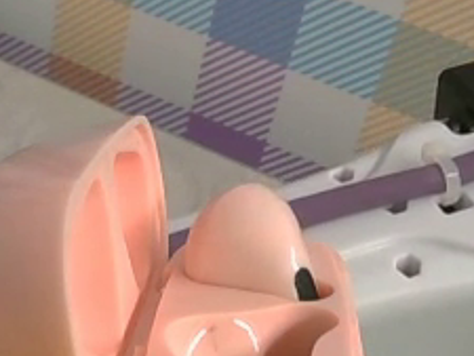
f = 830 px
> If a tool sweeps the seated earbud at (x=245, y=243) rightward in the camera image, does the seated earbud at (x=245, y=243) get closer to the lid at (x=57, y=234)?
no
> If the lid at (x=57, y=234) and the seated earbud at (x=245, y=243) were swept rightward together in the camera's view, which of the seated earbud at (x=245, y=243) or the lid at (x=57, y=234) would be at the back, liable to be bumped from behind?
the lid
